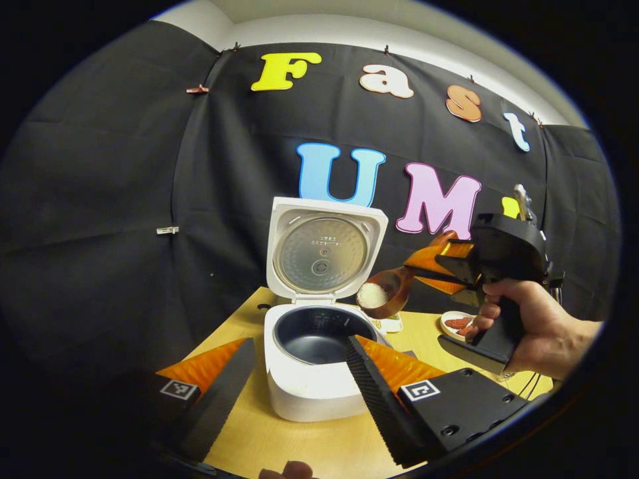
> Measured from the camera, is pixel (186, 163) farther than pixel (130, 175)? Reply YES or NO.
YES
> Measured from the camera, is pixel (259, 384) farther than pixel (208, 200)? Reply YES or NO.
NO
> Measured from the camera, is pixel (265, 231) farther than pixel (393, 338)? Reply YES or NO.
YES
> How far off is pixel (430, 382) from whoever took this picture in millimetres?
66 mm, roughly.
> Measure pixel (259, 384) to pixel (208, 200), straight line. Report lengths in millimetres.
Close to 746 mm.
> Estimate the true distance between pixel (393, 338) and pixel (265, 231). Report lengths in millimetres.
~622 mm
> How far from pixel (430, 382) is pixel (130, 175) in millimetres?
I'd say 838 mm.
